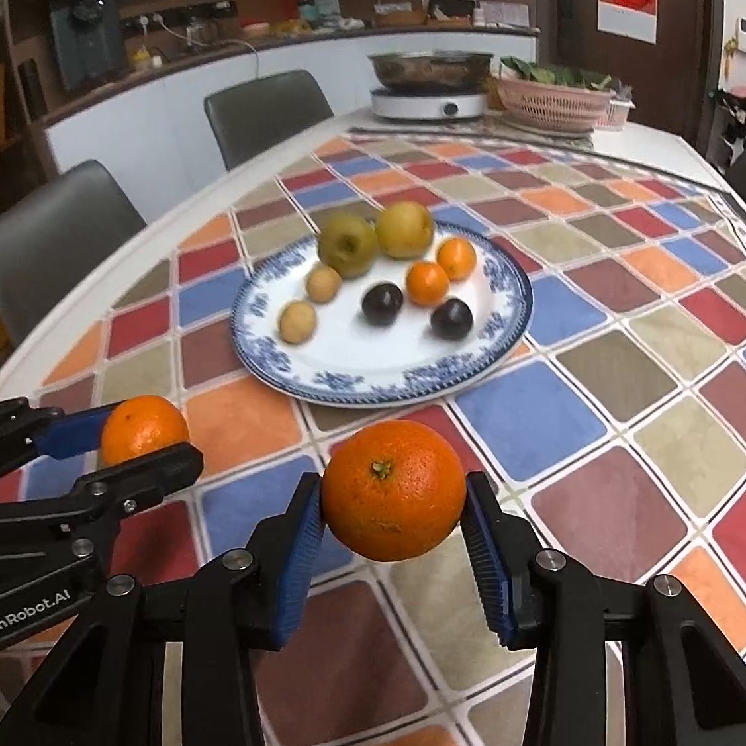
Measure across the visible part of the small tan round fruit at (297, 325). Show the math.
Actual size ~ 2.9 cm
Edge pixels: (297, 300), (297, 344)
Size in the image = 344 - 300 = 44 px
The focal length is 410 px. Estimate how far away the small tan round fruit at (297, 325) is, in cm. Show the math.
Distance = focal length * actual size / size in the image = 410 * 2.9 / 44 = 27.0 cm
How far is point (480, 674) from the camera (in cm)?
13.2
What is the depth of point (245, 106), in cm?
75.1
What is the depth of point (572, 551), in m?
0.165
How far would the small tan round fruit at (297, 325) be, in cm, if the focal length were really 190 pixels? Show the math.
Distance = focal length * actual size / size in the image = 190 * 2.9 / 44 = 12.5 cm
